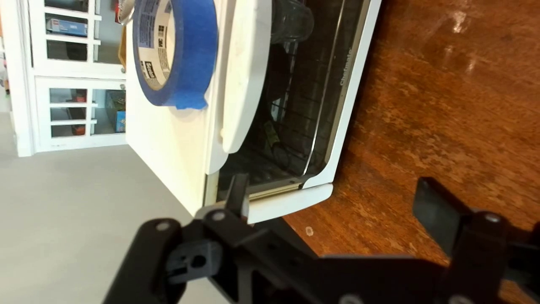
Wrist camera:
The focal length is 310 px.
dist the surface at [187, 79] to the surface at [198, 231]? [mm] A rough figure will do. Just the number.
141
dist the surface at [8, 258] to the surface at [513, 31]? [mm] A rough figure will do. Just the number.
1841
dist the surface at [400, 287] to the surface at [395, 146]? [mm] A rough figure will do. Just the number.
280
